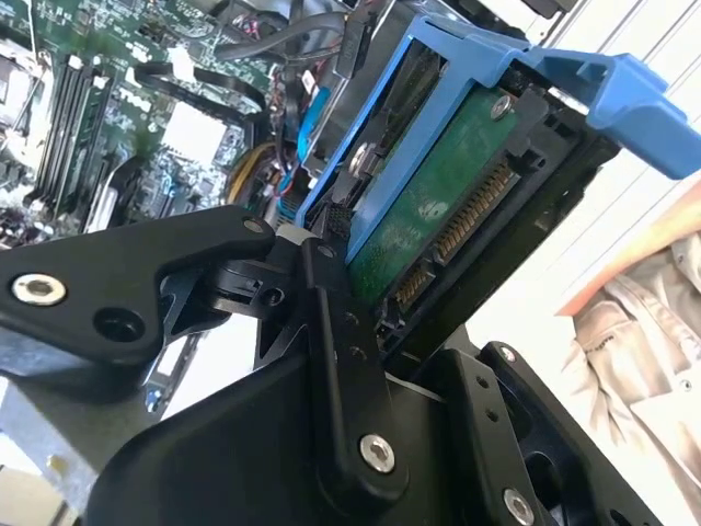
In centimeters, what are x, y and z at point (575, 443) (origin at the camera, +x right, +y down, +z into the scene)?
(4.9, 3.9, 9.3)

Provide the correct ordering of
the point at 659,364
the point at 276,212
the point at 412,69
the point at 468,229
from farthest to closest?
the point at 659,364
the point at 276,212
the point at 412,69
the point at 468,229

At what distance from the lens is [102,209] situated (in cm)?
34.7

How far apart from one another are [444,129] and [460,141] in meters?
0.010

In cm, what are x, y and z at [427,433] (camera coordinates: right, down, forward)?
(1.5, 3.3, 8.3)

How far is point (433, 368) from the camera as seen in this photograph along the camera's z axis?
10.5 centimetres

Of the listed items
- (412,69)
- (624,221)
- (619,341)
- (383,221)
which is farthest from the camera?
(619,341)

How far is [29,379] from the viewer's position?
0.062 meters

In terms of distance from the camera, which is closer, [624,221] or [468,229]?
[468,229]

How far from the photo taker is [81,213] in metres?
0.407

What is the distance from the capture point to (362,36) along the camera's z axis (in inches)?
6.60

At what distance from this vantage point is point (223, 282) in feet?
0.334

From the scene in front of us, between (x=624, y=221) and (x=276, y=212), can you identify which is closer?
(x=276, y=212)

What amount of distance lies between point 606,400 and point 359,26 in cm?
58.0

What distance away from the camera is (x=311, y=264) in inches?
4.14

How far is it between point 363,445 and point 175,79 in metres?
0.266

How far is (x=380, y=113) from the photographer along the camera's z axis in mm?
162

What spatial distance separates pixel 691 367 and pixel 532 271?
0.797 ft

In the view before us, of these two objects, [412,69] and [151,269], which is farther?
[412,69]

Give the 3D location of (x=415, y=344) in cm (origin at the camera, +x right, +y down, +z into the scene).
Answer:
(1.6, 2.0, 10.6)

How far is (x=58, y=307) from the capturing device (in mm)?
63

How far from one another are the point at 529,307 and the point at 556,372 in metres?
0.125

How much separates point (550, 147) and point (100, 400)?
0.089 m
